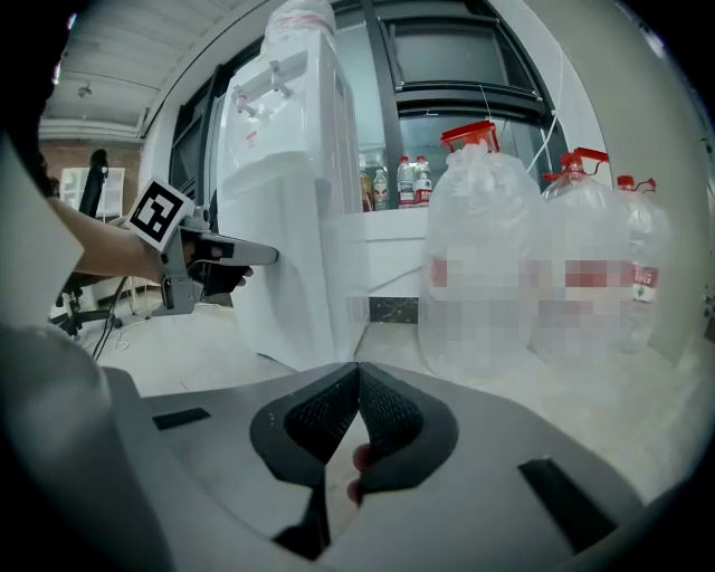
[request] Distance of the dispenser located at [284, 201] relative to point [408, 126]? Report lengths in millimeters.
[reply] roughly 883 millimetres
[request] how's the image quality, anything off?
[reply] Fisheye distortion, dark corners, pixelated patches on the jugs
[request] please estimate depth for point [240, 236]
Report lengths in millimeters.
[reply] The camera is 324 millimetres from point [240, 236].
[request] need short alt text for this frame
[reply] Gripper view of a white water dispenser and large plastic jugs by a window
[request] For this image, determine the depth of point [408, 126]. Report lengths in millimeters.
[reply] The depth is 695 millimetres.
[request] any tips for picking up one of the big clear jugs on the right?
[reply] Lift it by the red handle on top, since the clear plastic sides could flex if squeezed.
